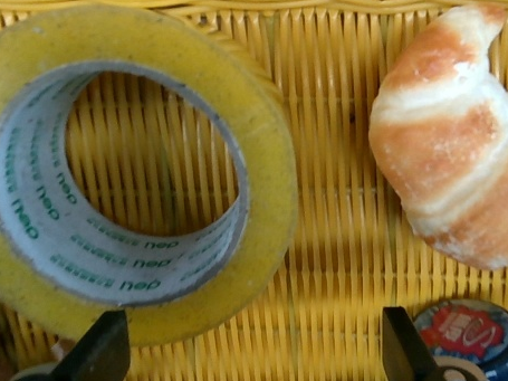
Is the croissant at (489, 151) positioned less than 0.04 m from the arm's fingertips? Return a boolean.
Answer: false
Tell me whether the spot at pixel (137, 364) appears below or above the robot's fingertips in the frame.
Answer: below
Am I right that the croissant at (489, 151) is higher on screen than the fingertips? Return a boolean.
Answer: true
